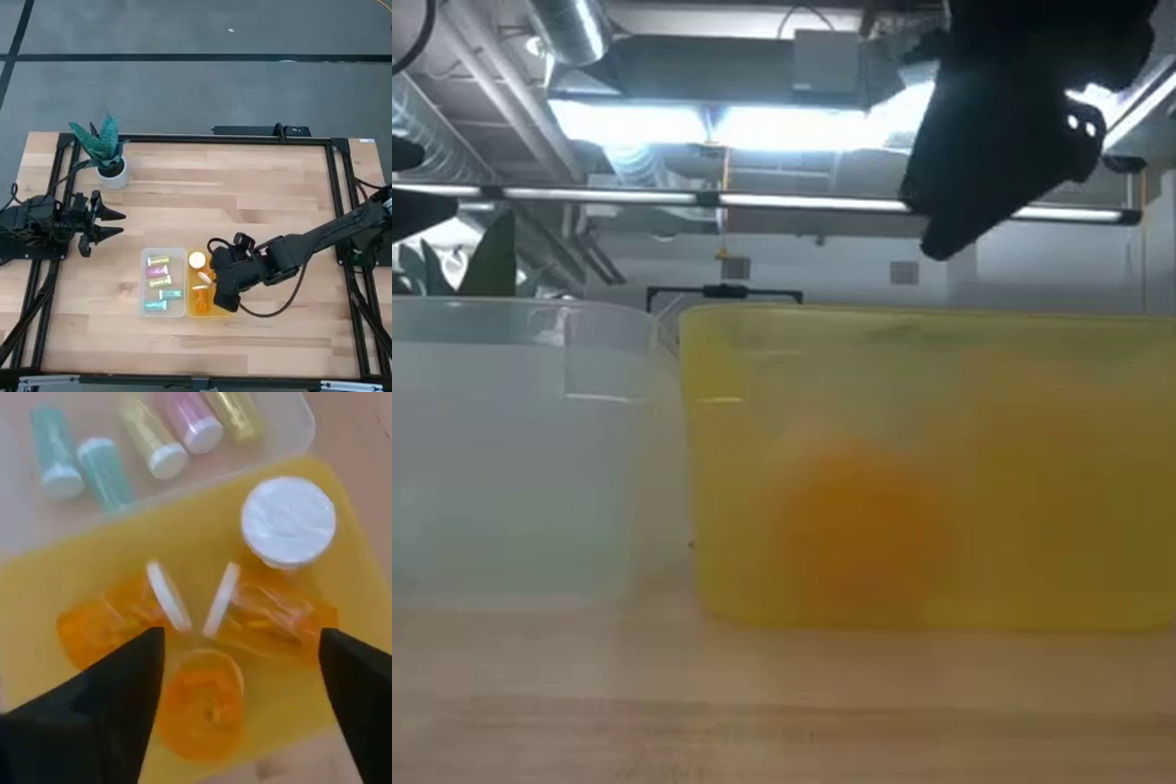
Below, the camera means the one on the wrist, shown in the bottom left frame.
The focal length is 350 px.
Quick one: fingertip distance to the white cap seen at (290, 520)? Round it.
about 9 cm
